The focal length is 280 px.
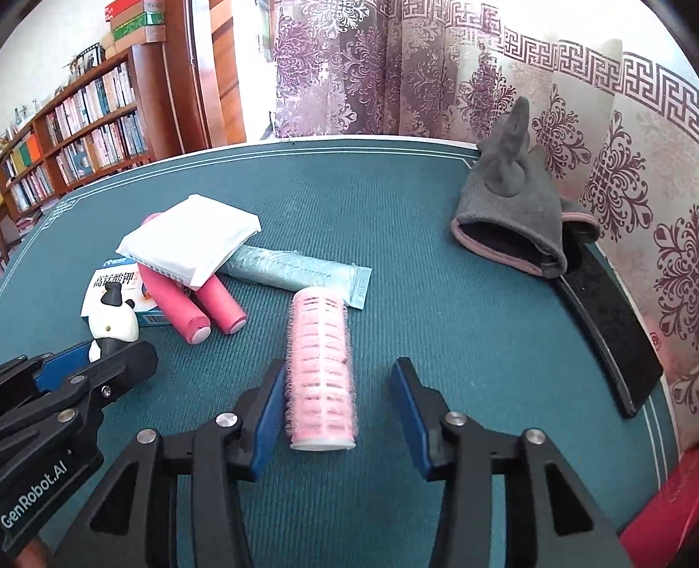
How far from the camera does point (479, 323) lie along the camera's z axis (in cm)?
14.5

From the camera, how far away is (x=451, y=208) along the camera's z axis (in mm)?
217

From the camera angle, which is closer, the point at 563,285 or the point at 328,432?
the point at 328,432

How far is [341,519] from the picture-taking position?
0.272 ft

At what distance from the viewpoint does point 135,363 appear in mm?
94

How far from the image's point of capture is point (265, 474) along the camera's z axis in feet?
0.310

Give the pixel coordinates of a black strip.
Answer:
(605,330)

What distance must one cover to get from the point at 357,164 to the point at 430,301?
0.174 metres

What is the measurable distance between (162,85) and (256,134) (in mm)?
1729

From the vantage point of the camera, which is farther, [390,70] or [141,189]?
[390,70]

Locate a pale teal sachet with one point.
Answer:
(299, 270)

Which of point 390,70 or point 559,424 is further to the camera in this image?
point 390,70

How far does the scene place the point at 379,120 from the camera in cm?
36.3

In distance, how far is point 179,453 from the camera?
0.060 m

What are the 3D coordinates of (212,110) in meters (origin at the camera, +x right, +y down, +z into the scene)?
(-0.670, -0.873, 1.077)

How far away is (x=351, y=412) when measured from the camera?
0.328 feet

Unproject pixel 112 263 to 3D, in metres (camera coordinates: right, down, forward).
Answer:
(-0.172, -0.017, 0.149)

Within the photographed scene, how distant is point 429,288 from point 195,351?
137 millimetres

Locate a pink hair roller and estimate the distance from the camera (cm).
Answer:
(320,371), 10.3 cm

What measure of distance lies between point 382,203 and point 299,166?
0.104 metres

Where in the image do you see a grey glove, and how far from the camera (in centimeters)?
[509, 211], 17.1 centimeters
